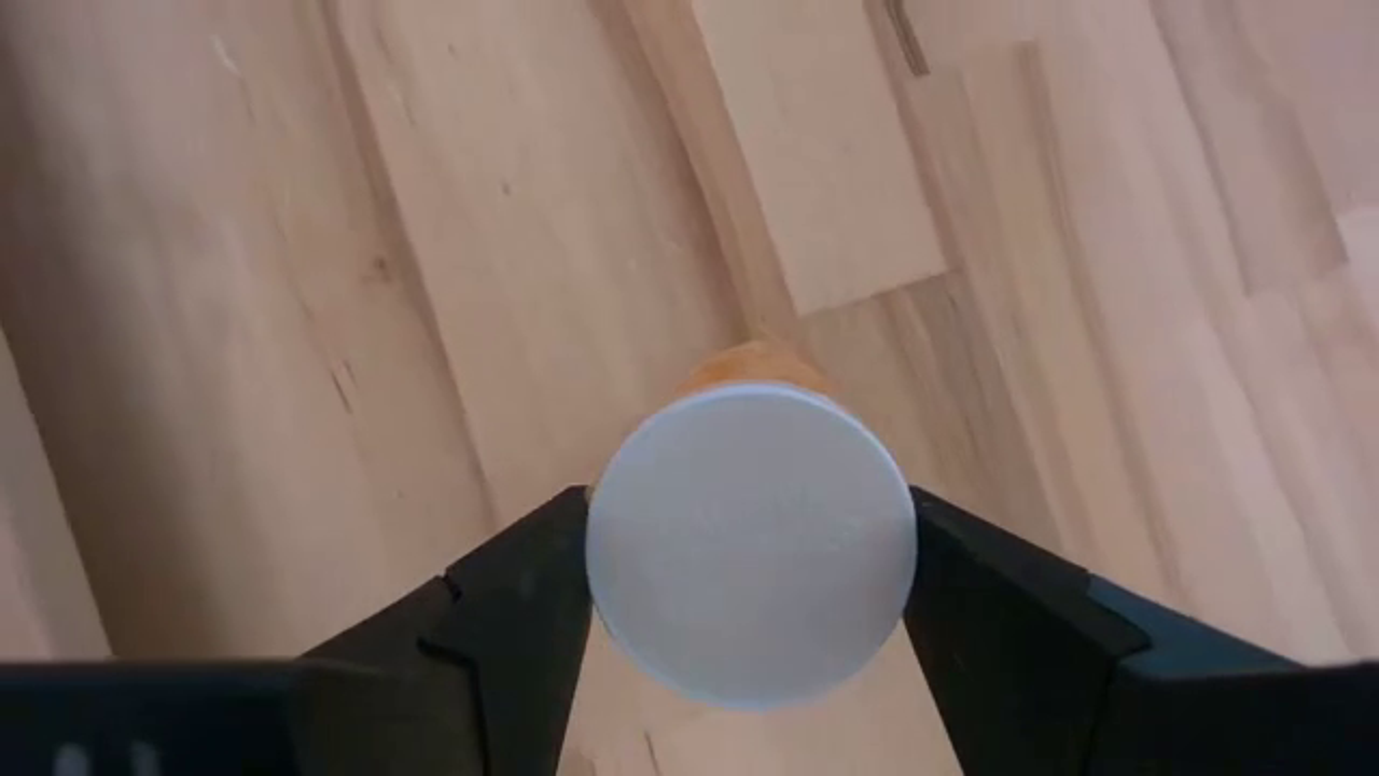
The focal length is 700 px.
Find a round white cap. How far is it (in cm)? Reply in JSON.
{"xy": [755, 550], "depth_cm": 8.8}
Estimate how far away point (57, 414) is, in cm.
19.4
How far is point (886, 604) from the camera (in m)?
0.088
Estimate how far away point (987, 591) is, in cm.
7.8
